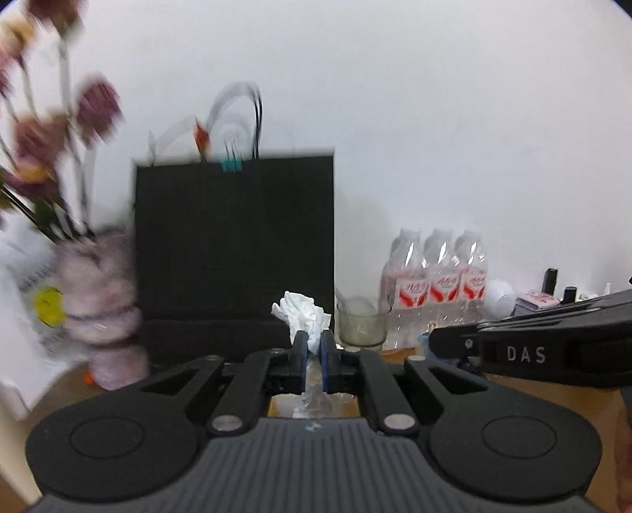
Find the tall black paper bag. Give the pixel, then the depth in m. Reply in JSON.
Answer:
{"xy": [234, 252], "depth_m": 0.341}

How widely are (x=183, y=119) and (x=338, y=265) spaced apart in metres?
0.341

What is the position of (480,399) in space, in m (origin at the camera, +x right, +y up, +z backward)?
(0.043, -0.035, -0.061)

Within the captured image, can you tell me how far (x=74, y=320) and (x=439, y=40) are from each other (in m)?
0.760

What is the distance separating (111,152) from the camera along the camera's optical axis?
36.9 centimetres

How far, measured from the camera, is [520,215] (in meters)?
0.503

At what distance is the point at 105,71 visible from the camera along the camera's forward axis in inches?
12.75

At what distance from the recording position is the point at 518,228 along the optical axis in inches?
20.09

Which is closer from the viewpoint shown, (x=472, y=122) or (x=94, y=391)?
(x=94, y=391)

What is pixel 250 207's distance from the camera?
1.096 ft

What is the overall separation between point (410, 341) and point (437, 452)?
46.5 cm

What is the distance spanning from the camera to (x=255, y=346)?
14.40 inches

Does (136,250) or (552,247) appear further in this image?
(552,247)

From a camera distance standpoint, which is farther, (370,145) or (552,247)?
(552,247)

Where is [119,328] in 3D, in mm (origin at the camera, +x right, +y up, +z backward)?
(-271, -88, -337)

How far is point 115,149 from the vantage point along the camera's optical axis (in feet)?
1.211

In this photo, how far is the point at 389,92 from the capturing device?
41.0 cm

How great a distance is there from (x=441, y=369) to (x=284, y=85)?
1.446 ft
